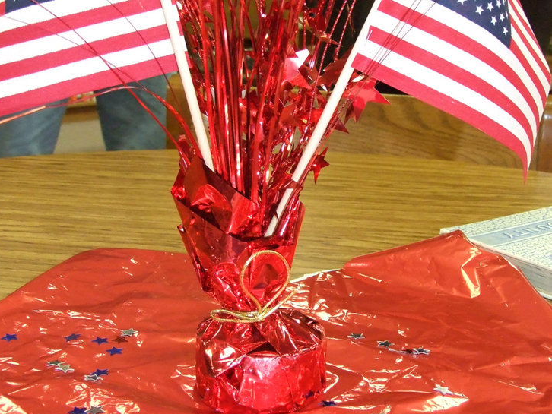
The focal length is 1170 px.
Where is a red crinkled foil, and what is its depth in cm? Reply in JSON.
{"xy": [245, 289], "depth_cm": 69.3}
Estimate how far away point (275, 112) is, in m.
0.690
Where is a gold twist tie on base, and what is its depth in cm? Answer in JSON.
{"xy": [258, 305], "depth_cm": 70.3}
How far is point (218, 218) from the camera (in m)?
0.688
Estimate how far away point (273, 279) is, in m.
0.699
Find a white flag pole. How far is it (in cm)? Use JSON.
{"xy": [361, 39], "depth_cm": 69.5}
